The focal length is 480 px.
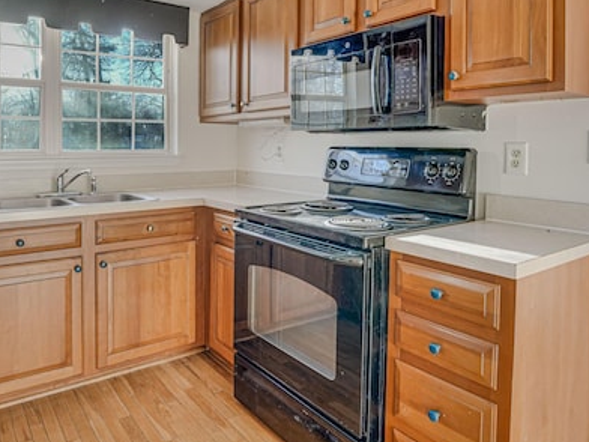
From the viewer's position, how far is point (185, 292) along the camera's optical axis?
8.75ft

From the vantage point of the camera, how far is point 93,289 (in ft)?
7.59

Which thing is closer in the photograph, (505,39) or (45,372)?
(505,39)

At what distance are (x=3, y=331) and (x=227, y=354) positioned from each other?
109cm

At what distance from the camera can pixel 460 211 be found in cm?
203

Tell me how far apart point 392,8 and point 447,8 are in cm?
23

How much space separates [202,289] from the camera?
2.72 meters

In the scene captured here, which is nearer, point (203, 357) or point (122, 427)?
point (122, 427)

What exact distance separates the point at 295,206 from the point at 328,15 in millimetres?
899

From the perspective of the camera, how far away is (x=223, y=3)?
9.56ft

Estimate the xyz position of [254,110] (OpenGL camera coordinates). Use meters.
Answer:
(-0.23, 0.63, -2.71)

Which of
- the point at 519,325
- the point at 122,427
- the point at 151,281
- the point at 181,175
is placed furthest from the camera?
the point at 181,175

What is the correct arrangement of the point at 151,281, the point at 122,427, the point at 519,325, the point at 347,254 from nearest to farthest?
the point at 519,325
the point at 347,254
the point at 122,427
the point at 151,281

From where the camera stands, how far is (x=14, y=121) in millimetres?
2576

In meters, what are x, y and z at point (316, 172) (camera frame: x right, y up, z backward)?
(0.11, 0.28, -2.78)

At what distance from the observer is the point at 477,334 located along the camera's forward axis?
4.83 ft

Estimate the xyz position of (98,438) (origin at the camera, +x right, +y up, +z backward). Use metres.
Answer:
(-0.82, -0.90, -2.00)

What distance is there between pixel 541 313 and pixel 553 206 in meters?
0.52

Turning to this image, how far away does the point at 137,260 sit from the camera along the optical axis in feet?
8.04

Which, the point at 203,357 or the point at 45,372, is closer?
the point at 45,372

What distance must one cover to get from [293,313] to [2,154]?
1866 millimetres

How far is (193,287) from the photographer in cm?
269

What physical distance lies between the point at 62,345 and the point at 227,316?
2.71 ft
